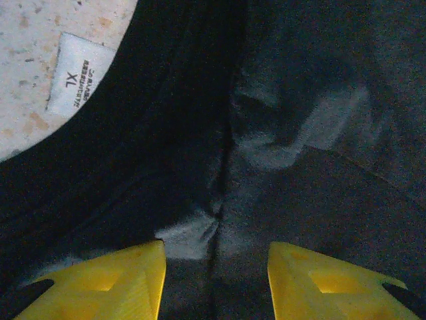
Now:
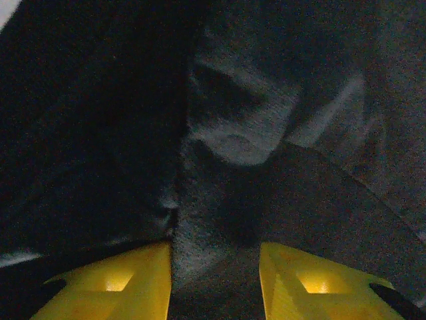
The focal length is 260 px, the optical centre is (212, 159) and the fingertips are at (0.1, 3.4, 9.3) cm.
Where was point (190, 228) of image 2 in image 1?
[232, 219]
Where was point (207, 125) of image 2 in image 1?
[248, 137]
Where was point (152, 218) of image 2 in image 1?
[203, 211]
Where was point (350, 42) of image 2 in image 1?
[352, 62]
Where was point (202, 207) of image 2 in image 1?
[242, 202]
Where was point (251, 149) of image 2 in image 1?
[280, 154]
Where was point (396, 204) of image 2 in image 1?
[419, 195]
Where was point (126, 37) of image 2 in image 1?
[177, 80]
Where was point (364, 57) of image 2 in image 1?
[366, 72]
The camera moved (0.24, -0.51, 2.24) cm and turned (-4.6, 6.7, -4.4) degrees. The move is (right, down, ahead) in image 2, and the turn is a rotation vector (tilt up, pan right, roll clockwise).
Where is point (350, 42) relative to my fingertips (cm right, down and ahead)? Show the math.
In image 1: (352, 62)
Lens distortion: small
With the camera's turn undone = (352, 62) rotated by (4.6, -6.7, 4.4) degrees = (326, 53)
Shift in x = 326 - 350 = -24 px
Pixels from centre = 326 - 212 = 114 px
Depth = (focal length · move right - pixels from centre · move ahead) / shift = (260 · 0.24 - 114 · 2.24) / (-24) = (62.4 - 255.36) / (-24) = -192.96 / (-24) = 8.0 cm
Right of the camera = (x - centre x) · depth / focal length = (350 - 212) · 8.0 / 260 = 4.2 cm
Down from the camera = (y - centre y) · depth / focal length = (42 - 159) · 8.0 / 260 = -3.6 cm
From the fingertips = (right, down, depth) - fingertips = (4.2, -3.6, 8.0) - (0.1, 3.4, 9.3) = (4.1, -7.0, -1.3) cm
If I closed now, would that point be between the fingertips? no
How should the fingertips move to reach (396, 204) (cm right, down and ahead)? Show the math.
In image 1: (419, 195)
Lens distortion: small
With the camera's turn undone = (419, 195) rotated by (4.6, -6.7, 4.4) degrees = (370, 185)
Shift in x = 370 - 396 = -26 px
Pixels from centre = 370 - 212 = 158 px
Depth = (focal length · move right - pixels from centre · move ahead) / shift = (260 · 0.24 - 158 · 2.24) / (-26) = (62.4 - 353.92) / (-26) = -291.52 / (-26) = 11.2 cm
Right of the camera = (x - centre x) · depth / focal length = (396 - 212) · 11.2 / 260 = 7.9 cm
Down from the camera = (y - centre y) · depth / focal length = (204 - 159) · 11.2 / 260 = 1.9 cm
From the fingertips = (right, down, depth) - fingertips = (7.9, 1.9, 11.2) - (0.1, 3.4, 9.3) = (7.8, -1.5, 1.9) cm
If I closed now, would that point be between the fingertips? no
